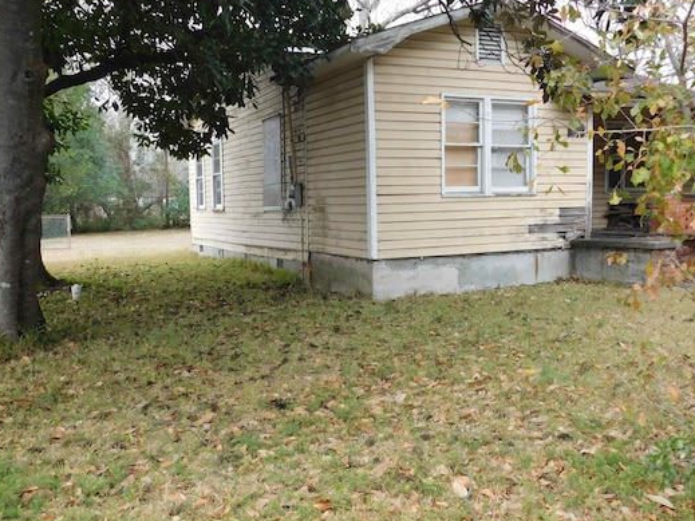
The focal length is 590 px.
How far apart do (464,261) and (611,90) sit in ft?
22.2

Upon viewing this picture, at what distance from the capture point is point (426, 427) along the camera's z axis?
4.15m

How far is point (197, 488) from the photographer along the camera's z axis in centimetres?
341

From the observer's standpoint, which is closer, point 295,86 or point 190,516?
point 190,516

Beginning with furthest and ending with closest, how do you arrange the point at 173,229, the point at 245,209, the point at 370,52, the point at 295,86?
the point at 173,229, the point at 245,209, the point at 295,86, the point at 370,52

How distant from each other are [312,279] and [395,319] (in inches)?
129

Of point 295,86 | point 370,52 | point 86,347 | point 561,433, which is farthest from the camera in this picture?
point 295,86

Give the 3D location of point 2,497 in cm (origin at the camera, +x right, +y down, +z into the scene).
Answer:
(-194, 133, 330)

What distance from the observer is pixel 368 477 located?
3.47m

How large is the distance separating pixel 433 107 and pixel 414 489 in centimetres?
671

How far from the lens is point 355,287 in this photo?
9.29 meters

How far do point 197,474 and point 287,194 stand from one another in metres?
7.81

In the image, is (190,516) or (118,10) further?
(118,10)

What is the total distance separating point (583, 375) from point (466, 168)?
5.04 m

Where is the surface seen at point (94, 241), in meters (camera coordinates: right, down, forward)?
(-10.13, -0.75, 23.55)

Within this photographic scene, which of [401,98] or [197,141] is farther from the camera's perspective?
[197,141]

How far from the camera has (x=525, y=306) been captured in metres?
8.24

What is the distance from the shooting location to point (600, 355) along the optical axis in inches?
224

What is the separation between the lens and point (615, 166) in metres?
2.86

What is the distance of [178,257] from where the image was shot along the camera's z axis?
16.3 metres

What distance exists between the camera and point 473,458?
12.0 ft

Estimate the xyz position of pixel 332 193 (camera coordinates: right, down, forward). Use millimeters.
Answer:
(-244, -1114, 9763)

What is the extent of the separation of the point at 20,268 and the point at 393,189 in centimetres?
504
